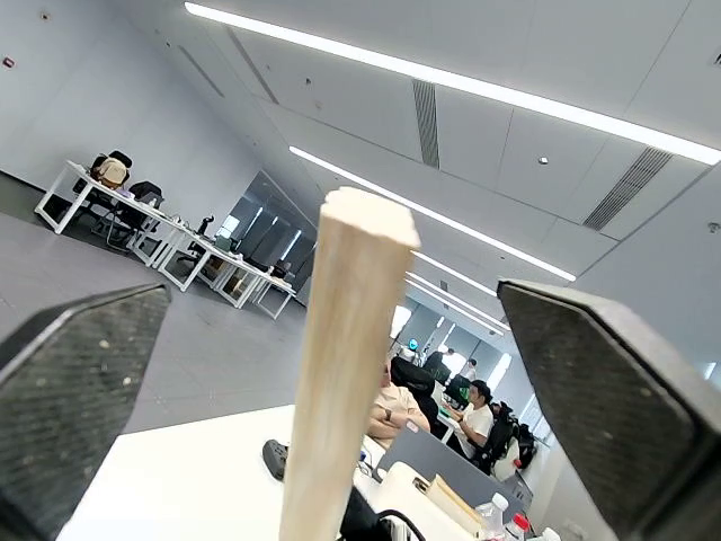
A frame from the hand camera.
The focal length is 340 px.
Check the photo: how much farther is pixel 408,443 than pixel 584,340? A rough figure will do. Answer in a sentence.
I'd say 88 cm.
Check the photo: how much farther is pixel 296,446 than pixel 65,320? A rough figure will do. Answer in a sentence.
I'd say 8 cm.
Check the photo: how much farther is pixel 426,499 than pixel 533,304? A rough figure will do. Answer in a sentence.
I'd say 67 cm.
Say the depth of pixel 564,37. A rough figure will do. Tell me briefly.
About 168 cm.
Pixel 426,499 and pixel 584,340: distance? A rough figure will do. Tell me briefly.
Around 83 cm.
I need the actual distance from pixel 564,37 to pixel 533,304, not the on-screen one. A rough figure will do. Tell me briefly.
Just about 225 cm.
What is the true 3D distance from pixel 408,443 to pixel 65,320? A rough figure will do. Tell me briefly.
101 cm
